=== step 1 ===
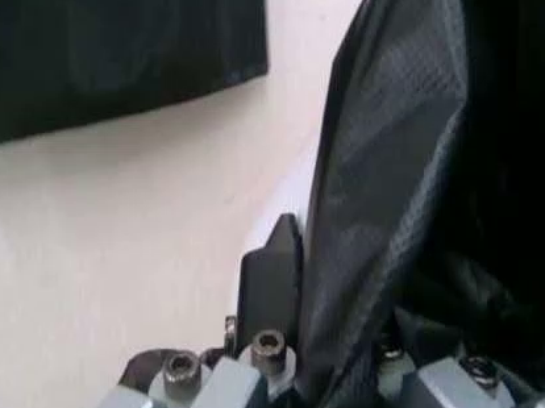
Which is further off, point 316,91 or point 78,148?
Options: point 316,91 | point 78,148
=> point 316,91
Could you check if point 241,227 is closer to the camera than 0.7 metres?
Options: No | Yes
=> Yes
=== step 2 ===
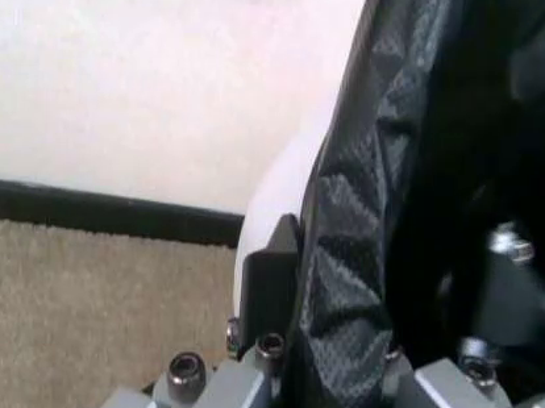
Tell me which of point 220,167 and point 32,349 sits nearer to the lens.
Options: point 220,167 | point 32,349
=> point 32,349
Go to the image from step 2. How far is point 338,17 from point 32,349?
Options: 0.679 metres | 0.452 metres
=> 0.452 metres
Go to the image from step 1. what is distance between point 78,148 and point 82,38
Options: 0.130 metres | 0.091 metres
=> 0.091 metres
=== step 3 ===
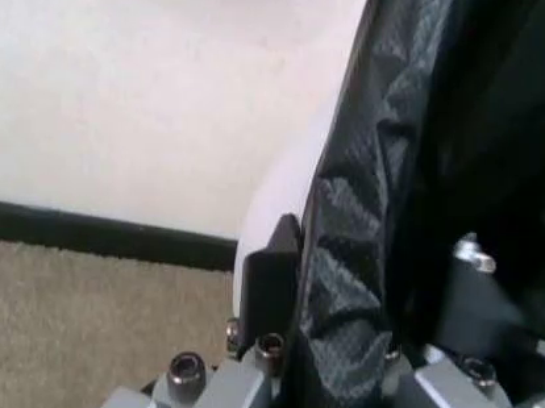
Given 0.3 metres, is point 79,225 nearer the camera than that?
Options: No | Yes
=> No
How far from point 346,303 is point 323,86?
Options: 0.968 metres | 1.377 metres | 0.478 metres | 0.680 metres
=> 0.478 metres
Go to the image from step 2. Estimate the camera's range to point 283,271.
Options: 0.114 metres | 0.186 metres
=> 0.114 metres
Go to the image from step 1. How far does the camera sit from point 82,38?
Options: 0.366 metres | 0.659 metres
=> 0.366 metres
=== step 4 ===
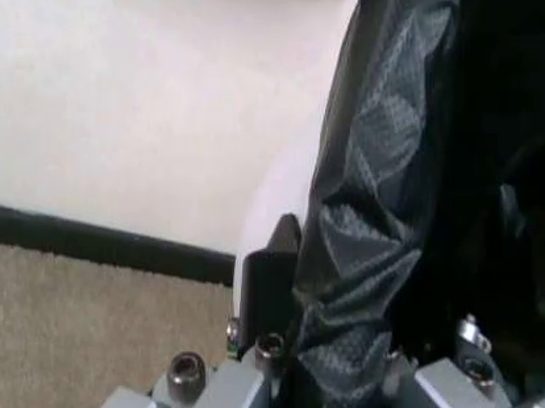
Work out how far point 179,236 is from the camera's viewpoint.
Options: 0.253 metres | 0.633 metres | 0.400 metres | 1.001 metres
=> 0.633 metres
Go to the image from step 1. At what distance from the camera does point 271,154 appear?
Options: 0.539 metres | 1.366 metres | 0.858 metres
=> 0.539 metres
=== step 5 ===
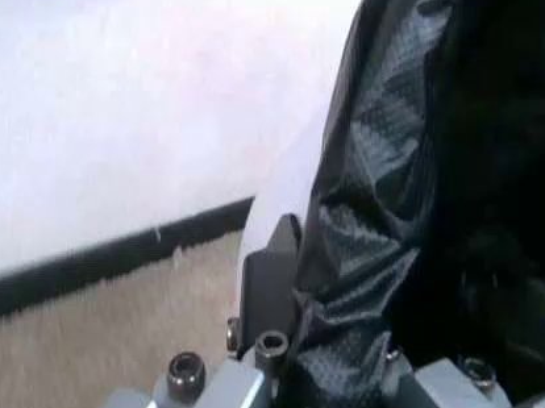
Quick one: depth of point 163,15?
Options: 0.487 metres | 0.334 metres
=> 0.487 metres
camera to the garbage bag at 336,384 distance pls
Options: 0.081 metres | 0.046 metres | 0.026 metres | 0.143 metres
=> 0.081 metres
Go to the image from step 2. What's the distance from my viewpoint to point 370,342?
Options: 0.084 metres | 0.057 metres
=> 0.084 metres
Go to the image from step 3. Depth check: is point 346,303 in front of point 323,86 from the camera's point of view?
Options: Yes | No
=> Yes
